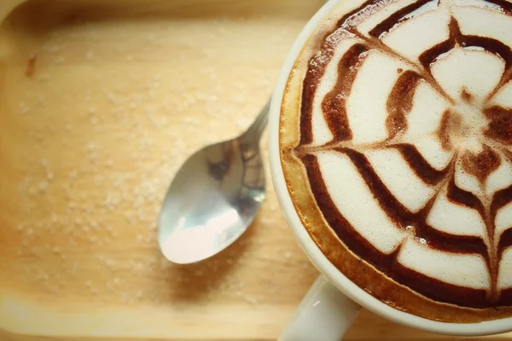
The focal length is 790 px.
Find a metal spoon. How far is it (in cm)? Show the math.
Position in the image: (214, 197)
Opposite edges: (170, 260), (269, 100)
Apparent size = √((269 − 170)² + (260 − 100)²) = 188 px
True size ≈ 6.3 cm
Depth = focal length × true size / apparent size = 790 × 6.3 / 188 = 26.5 cm
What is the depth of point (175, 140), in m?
0.271
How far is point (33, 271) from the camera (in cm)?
26.3
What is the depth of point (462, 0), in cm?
21.8
